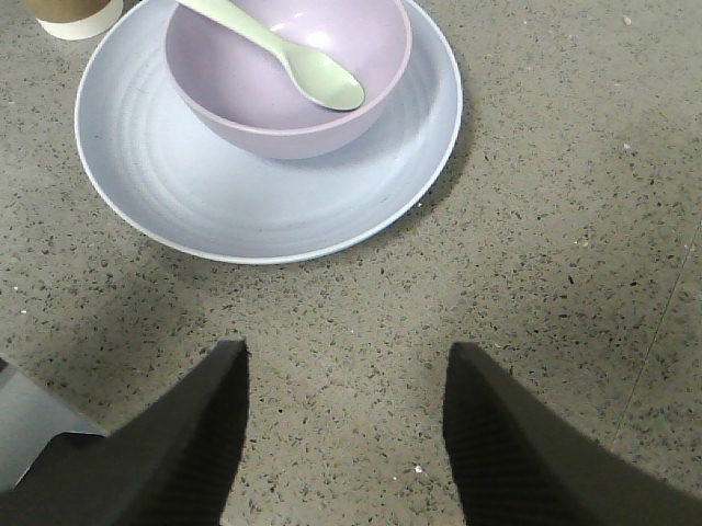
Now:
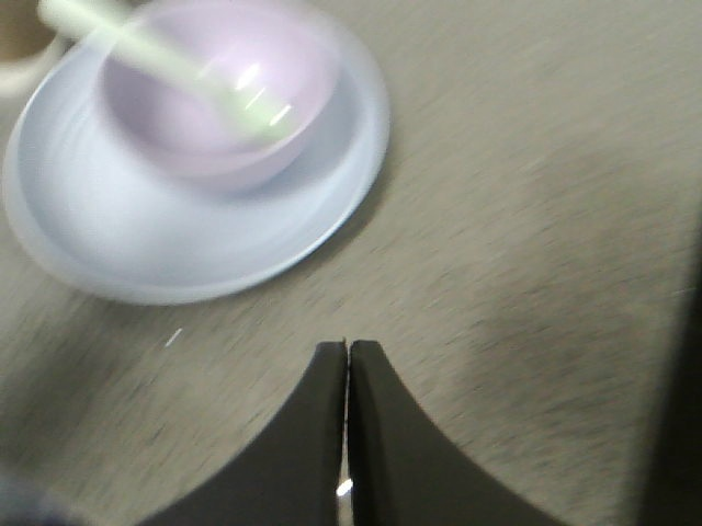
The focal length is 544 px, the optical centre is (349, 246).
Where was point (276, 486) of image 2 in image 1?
on the gripper
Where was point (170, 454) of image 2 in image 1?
hidden
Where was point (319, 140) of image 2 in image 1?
[393, 114]
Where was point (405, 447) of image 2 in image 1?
on the gripper
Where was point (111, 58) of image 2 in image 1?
[181, 13]
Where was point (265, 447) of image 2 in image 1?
on the gripper
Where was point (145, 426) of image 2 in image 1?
hidden
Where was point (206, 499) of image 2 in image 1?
on the gripper
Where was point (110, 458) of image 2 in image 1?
hidden
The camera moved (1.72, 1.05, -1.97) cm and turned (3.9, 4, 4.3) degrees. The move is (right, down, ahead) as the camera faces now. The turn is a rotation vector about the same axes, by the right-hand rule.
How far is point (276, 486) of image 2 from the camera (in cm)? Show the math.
In image 1: it moves with the camera, so can't triangulate
Estimated depth ≈ 6.6 cm
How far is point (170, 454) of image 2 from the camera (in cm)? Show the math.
In image 1: hidden, so can't triangulate
Estimated depth ≈ 27.2 cm
